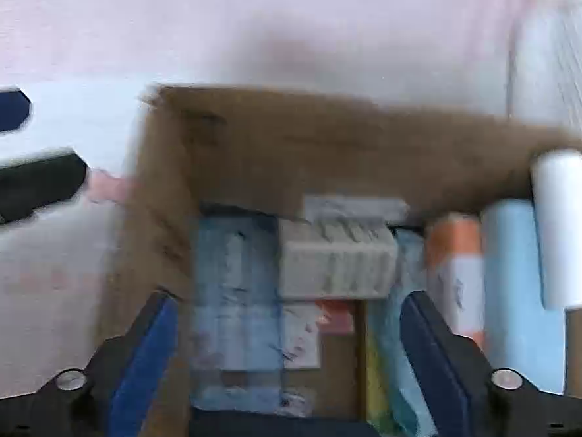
**Question:** Turned upside down by a half turn, would the image show the light blue roll at (x=521, y=285) in its left half?
**Answer:** yes

**Question:** If the blue packet at (x=236, y=311) were shoved straight toward the light blue roll at (x=521, y=285), which way would it slide in the camera's view, left or right?
**Answer:** right

